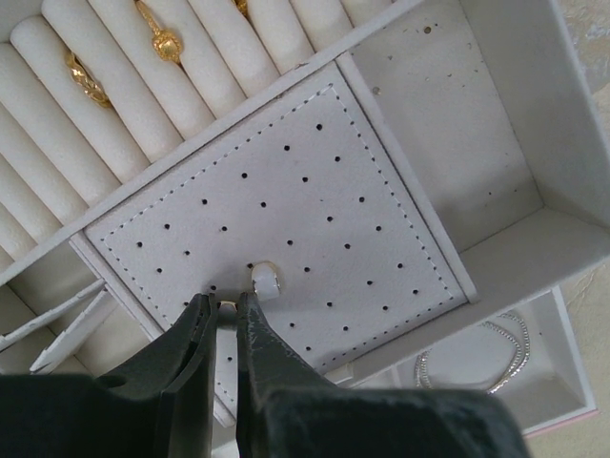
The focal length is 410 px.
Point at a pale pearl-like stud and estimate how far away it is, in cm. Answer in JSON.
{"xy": [265, 280], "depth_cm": 14.5}
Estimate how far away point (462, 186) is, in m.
0.17
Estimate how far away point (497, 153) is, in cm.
16.1
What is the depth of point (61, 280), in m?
0.19
